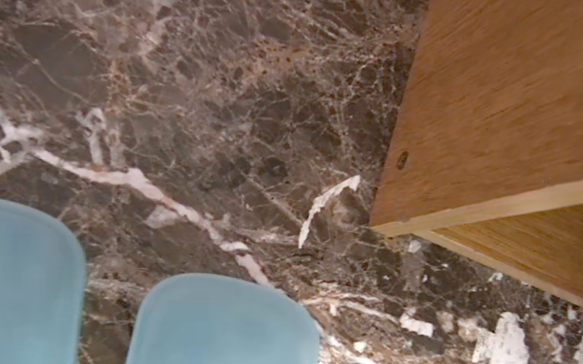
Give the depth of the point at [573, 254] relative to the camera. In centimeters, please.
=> Approx. 22.4 centimetres.
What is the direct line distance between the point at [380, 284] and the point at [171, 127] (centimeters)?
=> Approx. 11.3 centimetres.
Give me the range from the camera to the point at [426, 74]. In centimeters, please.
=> Approx. 22.0 centimetres.
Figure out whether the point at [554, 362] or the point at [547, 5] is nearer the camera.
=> The point at [547, 5].
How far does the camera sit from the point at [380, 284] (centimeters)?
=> Approx. 21.2 centimetres.
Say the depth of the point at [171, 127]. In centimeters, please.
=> Approx. 19.4 centimetres.
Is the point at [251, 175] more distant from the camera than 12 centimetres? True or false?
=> True.
